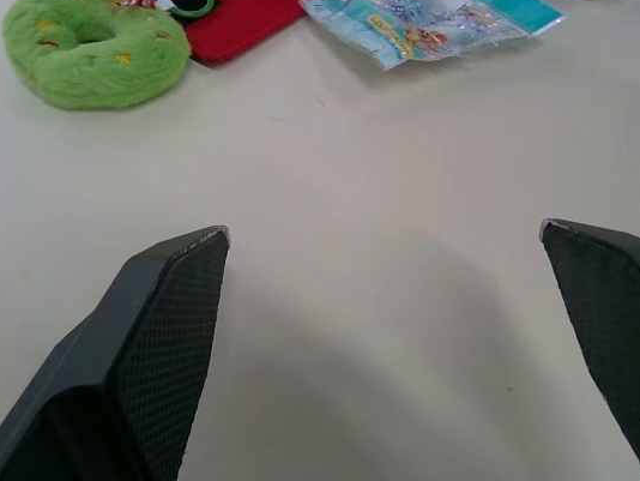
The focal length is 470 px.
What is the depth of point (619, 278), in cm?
7.5
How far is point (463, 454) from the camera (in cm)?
9.3
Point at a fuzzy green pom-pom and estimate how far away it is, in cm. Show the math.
Location: (90, 52)
Edge pixels: (2, 26), (179, 76)
Size in pixels = sqrt((179 - 2)^2 + (76 - 26)^2) = 184 px
Physical size: about 6.0 cm
Depth = focal length * physical size / size in pixels = 470 * 6.0 / 184 = 15.3 cm
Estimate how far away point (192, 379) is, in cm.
7.6
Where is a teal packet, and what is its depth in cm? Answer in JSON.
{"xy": [433, 13], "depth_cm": 20.7}
